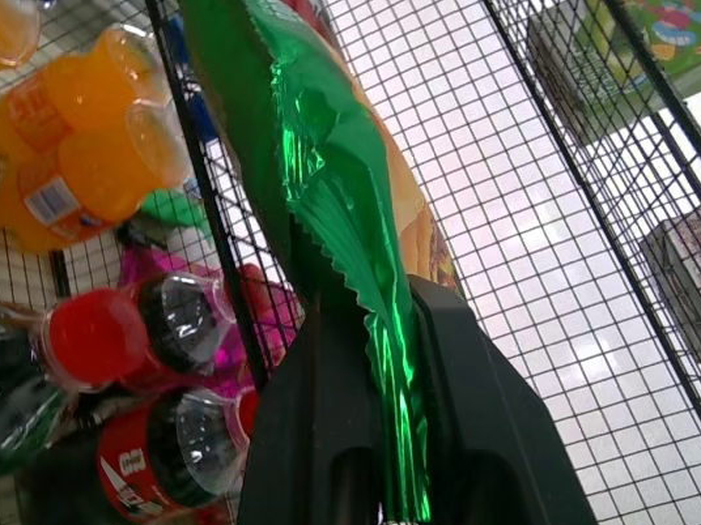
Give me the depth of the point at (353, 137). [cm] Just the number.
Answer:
8.3
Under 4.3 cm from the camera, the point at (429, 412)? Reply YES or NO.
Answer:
NO
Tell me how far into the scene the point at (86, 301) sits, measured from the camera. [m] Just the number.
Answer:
0.181
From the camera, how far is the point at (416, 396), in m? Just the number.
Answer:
0.066
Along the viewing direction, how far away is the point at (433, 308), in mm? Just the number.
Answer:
72
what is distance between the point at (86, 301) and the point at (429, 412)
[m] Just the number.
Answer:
0.156
